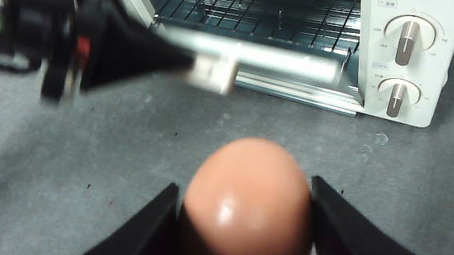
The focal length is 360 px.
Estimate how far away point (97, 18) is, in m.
0.260
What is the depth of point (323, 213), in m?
0.097
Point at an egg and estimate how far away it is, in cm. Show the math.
Location: (246, 215)
Endpoints: (179, 218), (311, 218)
Size in pixels = 311 - 179 = 132 px
Real size: about 3.8 cm
Distance from the camera = focal length * real size / size in pixels = 360 * 3.8 / 132 = 10.4 cm
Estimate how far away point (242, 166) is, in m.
0.106
